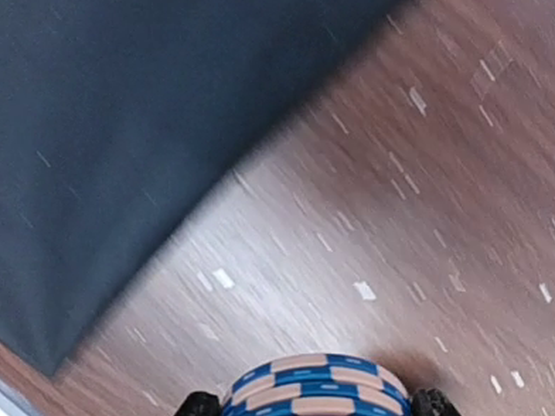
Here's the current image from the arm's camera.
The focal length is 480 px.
farther from lens, the spot at pixel (535, 364) or the spot at pixel (278, 408):
The spot at pixel (535, 364)
the spot at pixel (412, 320) z distance from camera:
17.3 centimetres
the spot at pixel (283, 123) z distance from camera:
15.3 centimetres
estimated depth of the spot at pixel (135, 53):
14.4 centimetres
the spot at pixel (278, 408) to the spot at pixel (432, 125) dist:
10.6 centimetres
the spot at pixel (135, 53) to the spot at pixel (412, 320) dist:
13.6 centimetres
distance from camera to the spot at pixel (432, 125):
15.1 centimetres
the spot at pixel (450, 72) depth (from camera):
14.5 centimetres
